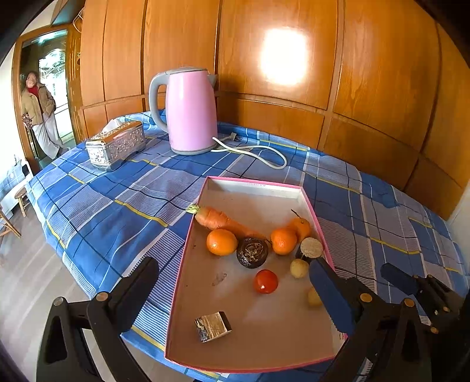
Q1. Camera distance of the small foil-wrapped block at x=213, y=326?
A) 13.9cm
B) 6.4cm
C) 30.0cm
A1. A) 13.9cm

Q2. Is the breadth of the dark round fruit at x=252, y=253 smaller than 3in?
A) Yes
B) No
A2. A) Yes

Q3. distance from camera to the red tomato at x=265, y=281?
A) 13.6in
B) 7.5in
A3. B) 7.5in

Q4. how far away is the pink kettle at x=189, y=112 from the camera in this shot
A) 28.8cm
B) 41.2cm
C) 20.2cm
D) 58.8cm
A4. B) 41.2cm

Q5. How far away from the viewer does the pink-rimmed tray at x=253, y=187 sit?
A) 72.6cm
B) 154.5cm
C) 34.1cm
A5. C) 34.1cm

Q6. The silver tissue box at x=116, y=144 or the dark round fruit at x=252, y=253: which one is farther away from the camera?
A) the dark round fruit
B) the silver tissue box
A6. B) the silver tissue box

